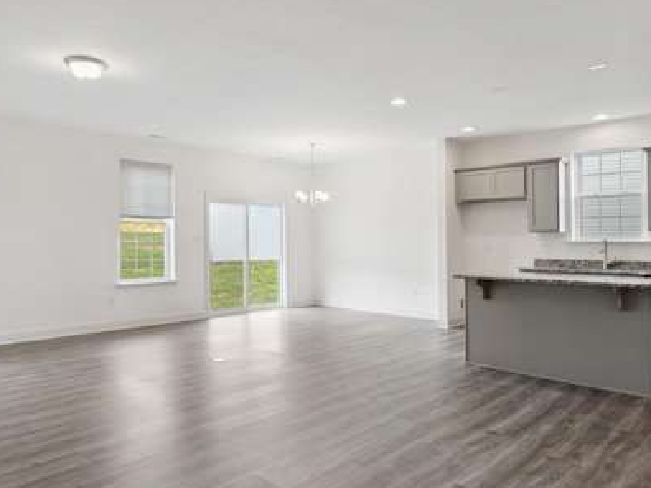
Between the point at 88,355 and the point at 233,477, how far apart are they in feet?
11.2

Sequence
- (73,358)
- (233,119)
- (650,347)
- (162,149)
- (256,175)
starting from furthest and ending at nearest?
(256,175) → (162,149) → (233,119) → (73,358) → (650,347)

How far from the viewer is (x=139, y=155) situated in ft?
23.4

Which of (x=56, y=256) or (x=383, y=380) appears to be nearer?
(x=383, y=380)

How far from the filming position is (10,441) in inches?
118

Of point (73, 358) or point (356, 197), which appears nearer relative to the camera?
point (73, 358)

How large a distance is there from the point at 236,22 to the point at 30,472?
10.2 ft

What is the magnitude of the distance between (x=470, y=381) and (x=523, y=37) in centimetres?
292

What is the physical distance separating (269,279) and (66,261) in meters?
3.91

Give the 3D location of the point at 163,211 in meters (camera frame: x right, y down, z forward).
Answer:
(-2.55, -0.50, 7.50)

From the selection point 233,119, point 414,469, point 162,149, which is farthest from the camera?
point 162,149

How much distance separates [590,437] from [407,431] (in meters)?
1.16

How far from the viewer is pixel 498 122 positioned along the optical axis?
667cm

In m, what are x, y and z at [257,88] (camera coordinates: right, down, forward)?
(-0.69, -1.56, 4.88)

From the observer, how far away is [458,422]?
361 cm

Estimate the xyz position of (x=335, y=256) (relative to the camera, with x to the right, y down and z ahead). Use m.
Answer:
(0.15, 0.24, 9.70)

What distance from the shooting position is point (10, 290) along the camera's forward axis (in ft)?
19.0

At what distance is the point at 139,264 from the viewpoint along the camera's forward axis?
7.23 metres

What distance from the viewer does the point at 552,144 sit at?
713 centimetres

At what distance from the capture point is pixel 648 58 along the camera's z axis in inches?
174

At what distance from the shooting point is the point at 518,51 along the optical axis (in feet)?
13.7

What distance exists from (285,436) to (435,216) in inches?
219
